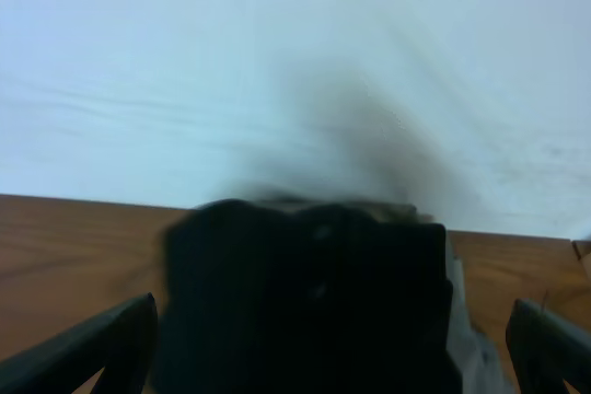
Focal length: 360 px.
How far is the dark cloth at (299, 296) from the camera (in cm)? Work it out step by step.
Physical size ≈ 19.6 cm
Edge pixels: (169, 297), (451, 296)
Size in the image = √((451 − 169)² + (297 − 296)²) = 282 px
Distance = focal length × physical size / size in the image = 360 × 19.6 / 282 = 25.0 cm
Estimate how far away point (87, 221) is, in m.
0.371
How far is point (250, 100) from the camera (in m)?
0.269
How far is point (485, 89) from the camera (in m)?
0.264
